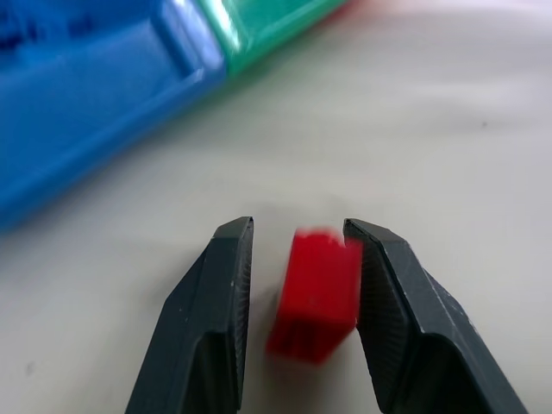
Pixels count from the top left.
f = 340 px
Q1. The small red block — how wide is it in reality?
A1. Roughly 0.6 inches

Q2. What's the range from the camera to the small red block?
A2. Roughly 2.7 inches

